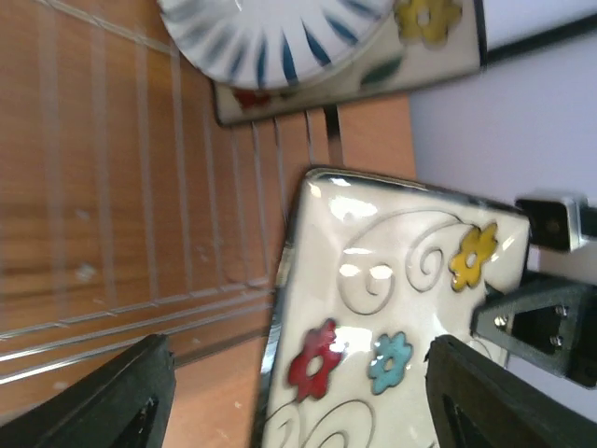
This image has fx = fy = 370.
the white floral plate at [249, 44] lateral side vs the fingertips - Left
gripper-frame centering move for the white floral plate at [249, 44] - Left 3.9 cm; up 8.1 cm
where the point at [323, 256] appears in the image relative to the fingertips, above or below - Above
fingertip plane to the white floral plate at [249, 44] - 23.8 cm
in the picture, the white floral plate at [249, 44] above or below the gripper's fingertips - Above
